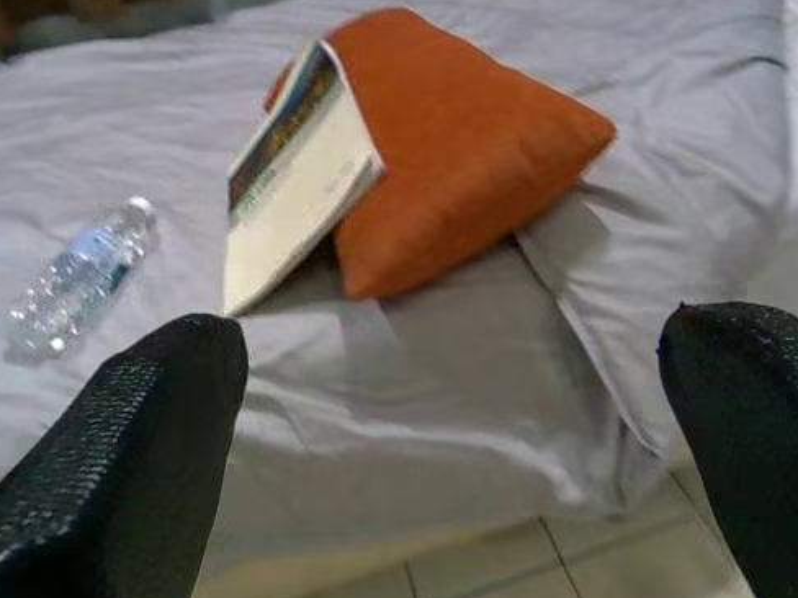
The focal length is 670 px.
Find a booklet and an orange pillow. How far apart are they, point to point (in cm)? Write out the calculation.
Booklet: pixel (311, 162), depth ≈ 59.4 cm
Orange pillow: pixel (481, 146), depth ≈ 49.2 cm
Offset in the image plane ≈ 14.1 cm
Depth offset = 59.4 - 49.2 = 10.2 cm
Distance = √(offset in the image plane² + depth offset²) = √(14.1² + 10.2²) = 17.4 cm
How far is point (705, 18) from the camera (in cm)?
77.2
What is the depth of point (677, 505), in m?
0.85
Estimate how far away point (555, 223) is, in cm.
53.5
